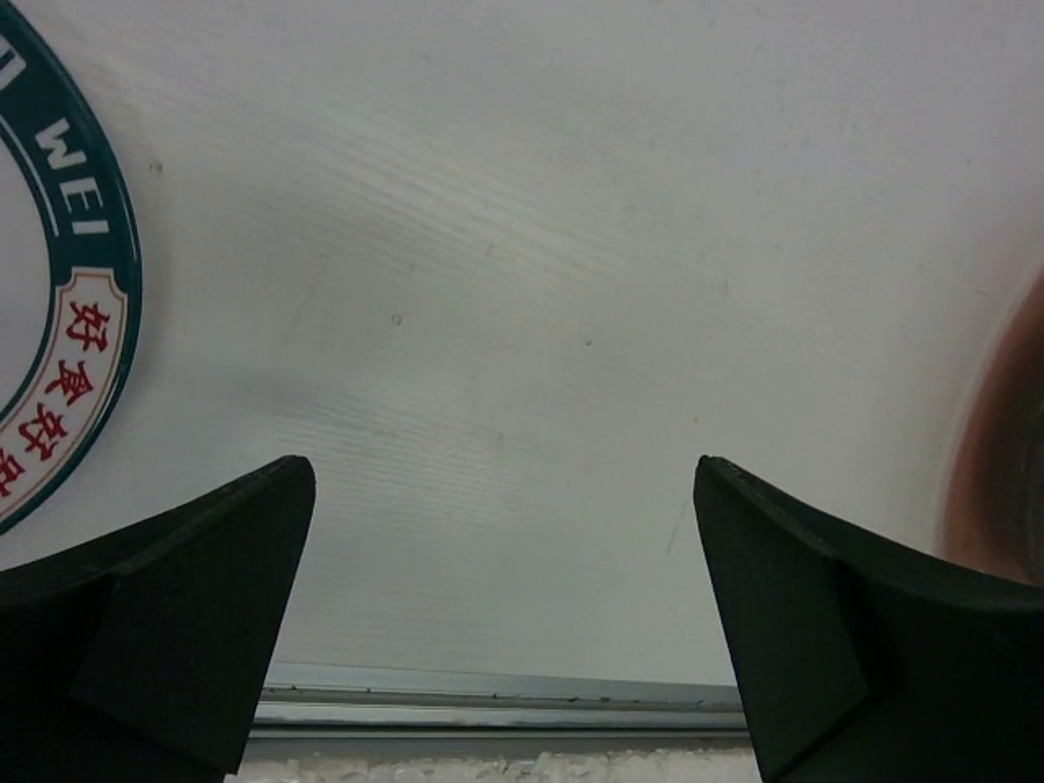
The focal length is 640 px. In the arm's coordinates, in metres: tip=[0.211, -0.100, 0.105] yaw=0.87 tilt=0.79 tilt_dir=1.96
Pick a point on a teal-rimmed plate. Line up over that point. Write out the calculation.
Teal-rimmed plate: at (74, 310)
Going straight down, the gripper lands at: (392, 391)
Gap right in the picture ≈ -0.098 m
Gap up in the picture ≈ 0.036 m
Picture right, in the arm's axes = (cos(yaw), sin(yaw)) = (cos(0.87), sin(0.87)) = (0.645, 0.764)
Picture up, in the arm's axes = (-sin(yaw), cos(yaw)) = (-0.764, 0.645)
Move = gap right × picture right + gap up × picture up = -0.098 × (0.645, 0.764) + 0.036 × (-0.764, 0.645) = (-0.091, -0.052) m
New position = tip + move = (0.211, -0.100) + (-0.091, -0.052) = (0.120, -0.152) m
Distance to move = √((-0.091)² + (-0.052)²) = 0.105 m
Lined up before moving (within 0.02 m)? 0.105 ≥ 0.02, so no
